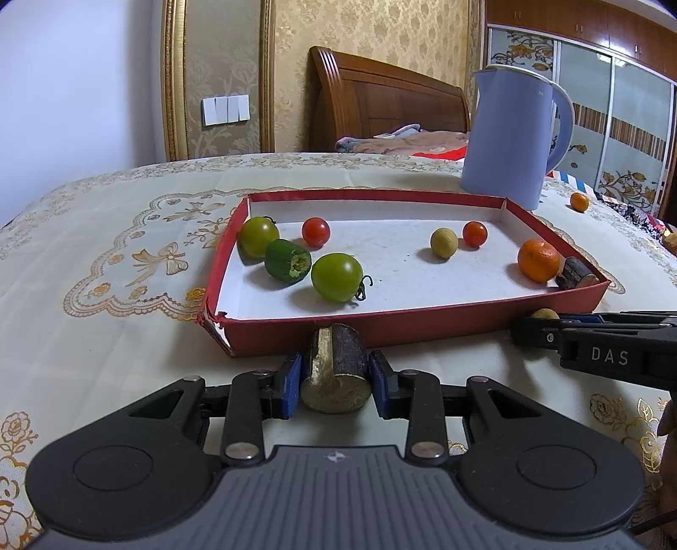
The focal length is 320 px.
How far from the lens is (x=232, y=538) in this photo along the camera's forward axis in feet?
0.118

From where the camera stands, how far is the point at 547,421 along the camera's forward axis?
0.199ft

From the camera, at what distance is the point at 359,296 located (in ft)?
0.736

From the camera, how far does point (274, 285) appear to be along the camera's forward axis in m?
0.234

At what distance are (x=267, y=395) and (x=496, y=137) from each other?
493mm

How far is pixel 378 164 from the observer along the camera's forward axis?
1.889ft

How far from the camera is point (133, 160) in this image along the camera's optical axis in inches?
30.38

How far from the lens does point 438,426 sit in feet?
0.227

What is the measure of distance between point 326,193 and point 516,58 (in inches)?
147.74

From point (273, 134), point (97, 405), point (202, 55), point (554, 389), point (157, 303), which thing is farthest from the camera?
point (273, 134)

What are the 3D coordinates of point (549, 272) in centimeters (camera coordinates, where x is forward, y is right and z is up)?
(24.0, 19.3, 0.8)

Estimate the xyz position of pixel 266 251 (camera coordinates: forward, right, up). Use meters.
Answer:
(0.231, -0.051, 0.022)

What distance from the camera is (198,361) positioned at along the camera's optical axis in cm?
16.9

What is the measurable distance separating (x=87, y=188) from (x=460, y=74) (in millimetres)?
2790

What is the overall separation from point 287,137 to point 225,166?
2.256ft

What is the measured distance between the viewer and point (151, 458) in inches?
2.00

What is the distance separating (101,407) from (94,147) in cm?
88.1

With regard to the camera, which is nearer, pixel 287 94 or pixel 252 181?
pixel 252 181

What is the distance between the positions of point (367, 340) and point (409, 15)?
82.30 inches

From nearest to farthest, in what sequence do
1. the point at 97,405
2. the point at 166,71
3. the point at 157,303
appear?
1. the point at 97,405
2. the point at 157,303
3. the point at 166,71

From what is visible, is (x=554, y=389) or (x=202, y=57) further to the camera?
(x=202, y=57)

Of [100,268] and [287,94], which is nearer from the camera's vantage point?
[100,268]

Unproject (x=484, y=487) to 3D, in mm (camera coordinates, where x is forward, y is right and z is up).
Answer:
(45, 28, -39)
